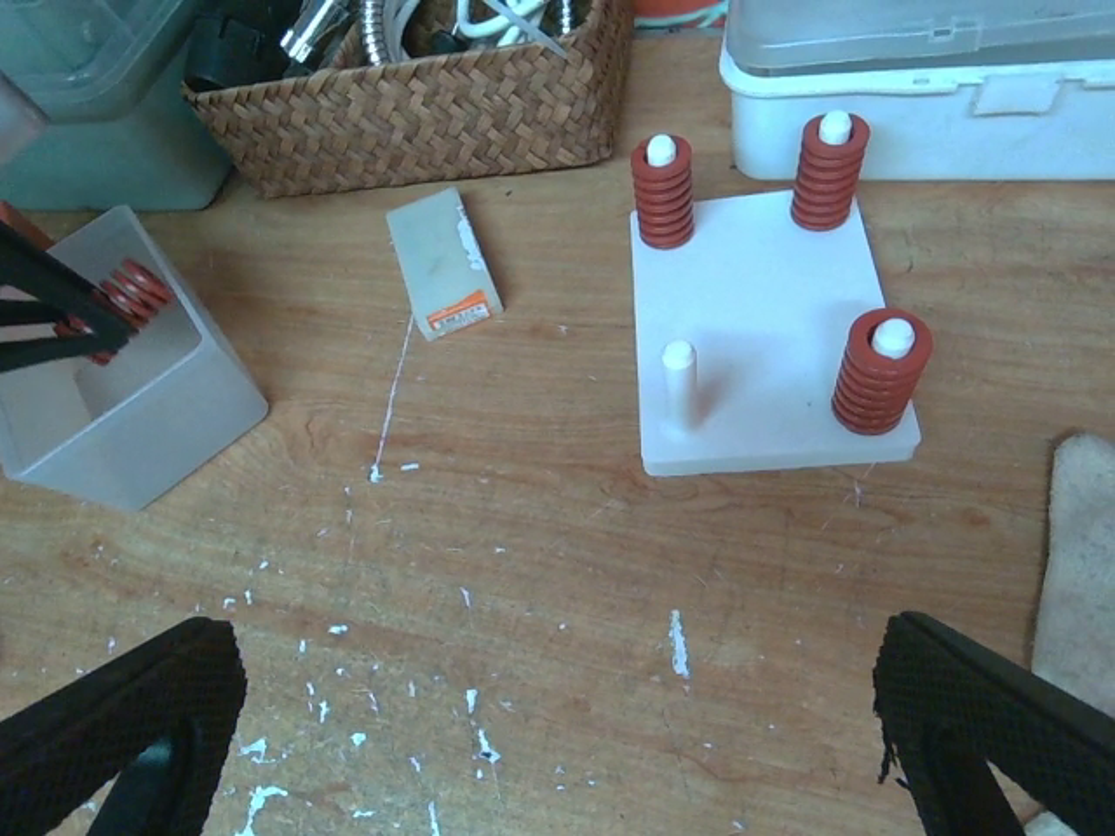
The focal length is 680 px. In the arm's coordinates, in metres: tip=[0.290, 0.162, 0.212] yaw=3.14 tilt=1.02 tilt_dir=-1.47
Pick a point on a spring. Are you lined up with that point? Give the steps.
Spring: pixel (877, 384)
Going straight down, the gripper lands at: (653, 760)
Gap right in the image ≈ 0.099 m
Gap up in the image ≈ 0.125 m
Image right, in the arm's axes = (cos(yaw), sin(yaw)) = (cos(3.14), sin(3.14)) = (-1.000, 0.002)
Image up, in the arm's axes = (-sin(yaw), cos(yaw)) = (-0.002, -1.000)
Move = gap right × image right + gap up × image up = 0.099 × (-1.000, 0.002) + 0.125 × (-0.002, -1.000) = (-0.099, -0.125) m
New position = tip + move = (0.290, 0.162) + (-0.099, -0.125) = (0.191, 0.037) m
Distance to move = √((-0.099)² + (-0.125)²) = 0.159 m
Lined up (within 0.02 m)? 0.159 ≥ 0.02, so no
